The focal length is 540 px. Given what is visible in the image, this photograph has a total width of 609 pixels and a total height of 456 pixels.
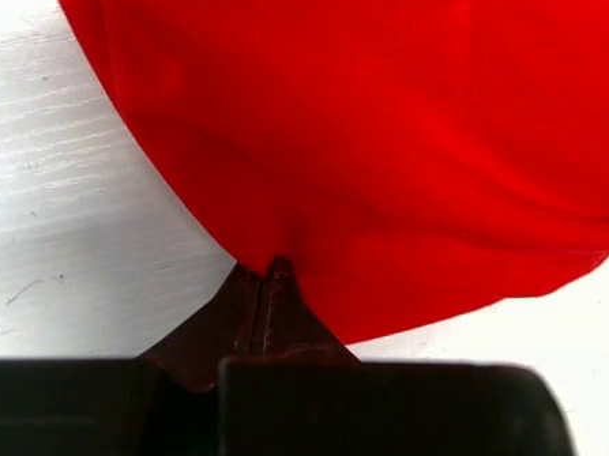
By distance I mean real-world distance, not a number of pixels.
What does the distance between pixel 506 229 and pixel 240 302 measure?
8.4cm

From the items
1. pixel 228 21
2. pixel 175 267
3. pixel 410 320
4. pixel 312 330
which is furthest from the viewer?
pixel 410 320

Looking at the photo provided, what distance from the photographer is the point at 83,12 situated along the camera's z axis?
112mm

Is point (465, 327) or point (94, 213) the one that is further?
point (465, 327)

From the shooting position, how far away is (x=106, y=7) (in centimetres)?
11.0

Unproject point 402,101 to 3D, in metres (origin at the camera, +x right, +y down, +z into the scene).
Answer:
(0.024, -0.031, 0.132)

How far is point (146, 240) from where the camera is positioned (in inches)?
5.47

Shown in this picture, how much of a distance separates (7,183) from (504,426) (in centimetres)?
12.5

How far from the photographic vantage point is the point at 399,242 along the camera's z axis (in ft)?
0.488

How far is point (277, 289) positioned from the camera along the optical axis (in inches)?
4.56

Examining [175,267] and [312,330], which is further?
[175,267]

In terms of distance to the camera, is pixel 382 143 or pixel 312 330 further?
pixel 382 143

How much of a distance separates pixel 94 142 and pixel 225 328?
6.2cm

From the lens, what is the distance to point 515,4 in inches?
5.26

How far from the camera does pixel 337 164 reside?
0.133m

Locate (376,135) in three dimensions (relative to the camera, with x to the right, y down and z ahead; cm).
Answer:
(1.8, -2.3, 13.1)

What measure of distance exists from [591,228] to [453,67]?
6.8 cm

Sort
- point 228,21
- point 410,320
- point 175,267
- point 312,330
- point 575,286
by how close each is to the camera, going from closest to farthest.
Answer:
point 312,330
point 228,21
point 175,267
point 410,320
point 575,286

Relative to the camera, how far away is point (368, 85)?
129 millimetres

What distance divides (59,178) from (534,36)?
0.125m

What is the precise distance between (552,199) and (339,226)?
6.2cm

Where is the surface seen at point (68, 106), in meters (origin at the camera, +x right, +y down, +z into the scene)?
(-0.055, -0.028, 0.121)

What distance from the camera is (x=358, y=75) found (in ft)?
0.419
